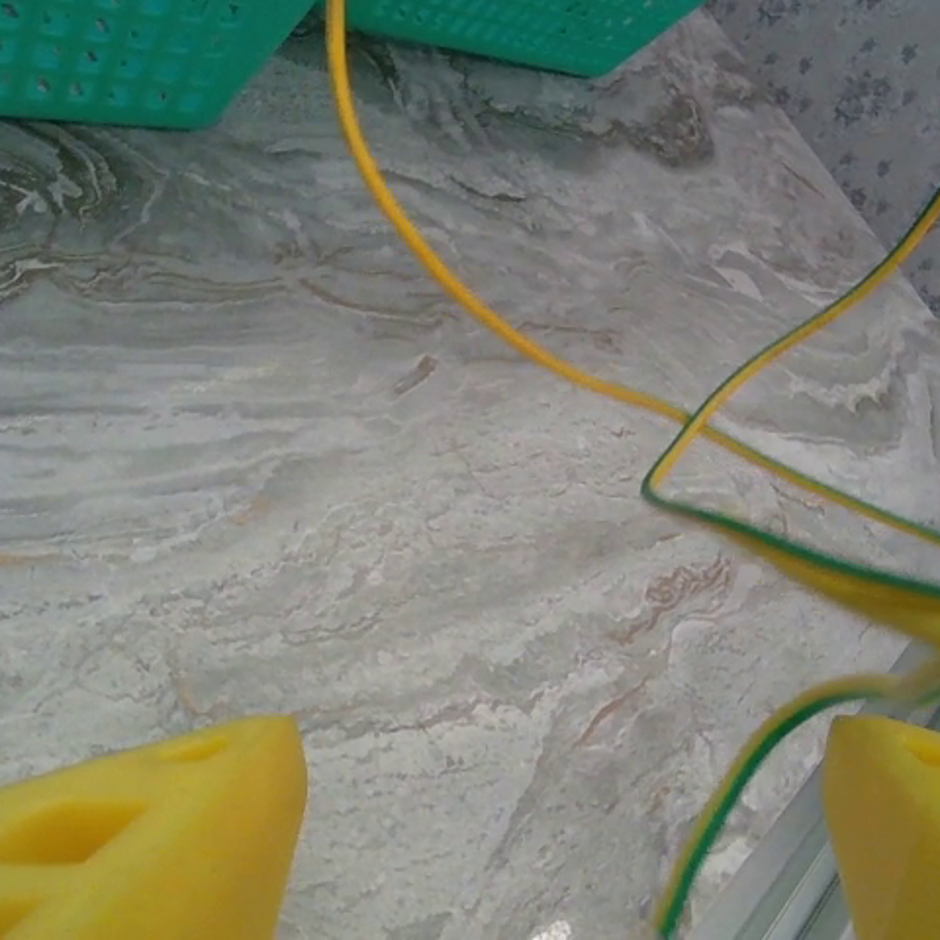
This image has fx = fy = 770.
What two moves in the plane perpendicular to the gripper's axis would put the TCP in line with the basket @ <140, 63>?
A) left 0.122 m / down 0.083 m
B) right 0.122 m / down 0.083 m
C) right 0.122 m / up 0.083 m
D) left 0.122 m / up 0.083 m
D
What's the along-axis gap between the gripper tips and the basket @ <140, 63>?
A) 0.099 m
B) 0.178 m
B
